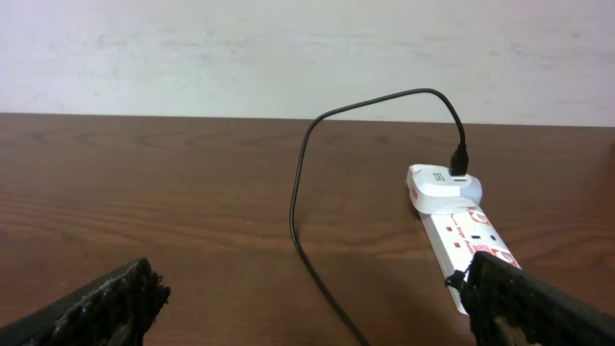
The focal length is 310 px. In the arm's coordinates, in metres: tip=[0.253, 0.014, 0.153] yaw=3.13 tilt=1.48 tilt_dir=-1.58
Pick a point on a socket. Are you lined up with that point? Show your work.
Socket: at (461, 226)
Spot straight below the gripper: below the picture
Error right in the picture ≈ 0.154 m
Error up in the picture ≈ 0.179 m
Picture right, in the arm's axes = (cos(yaw), sin(yaw)) = (cos(3.13), sin(3.13)) = (-1.000, 0.012)
Picture up, in the arm's axes = (-sin(yaw), cos(yaw)) = (-0.012, -1.000)
Move = error right · picture right + error up · picture up = 0.154 · (-1.000, 0.012) + 0.179 · (-0.012, -1.000) = (-0.156, -0.177) m
Target = tip + move = (0.253, 0.014) + (-0.156, -0.177) = (0.097, -0.163) m
Length of the move = √((-0.156)² + (-0.177)²) = 0.236 m
Lined up (within 0.02 m)? 0.236 ≥ 0.02, so no
